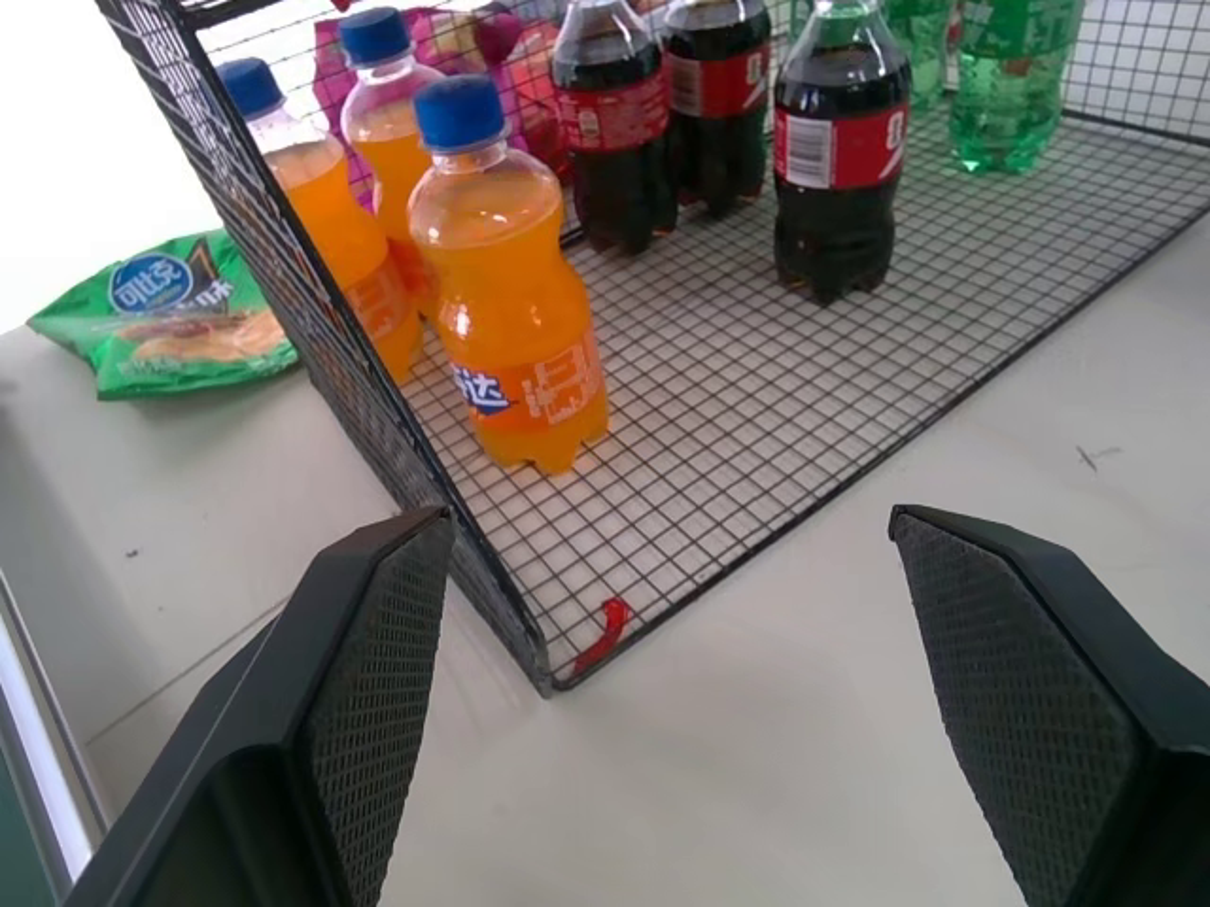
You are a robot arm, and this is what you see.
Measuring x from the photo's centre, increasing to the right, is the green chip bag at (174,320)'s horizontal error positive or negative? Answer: negative
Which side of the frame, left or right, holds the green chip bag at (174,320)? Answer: left
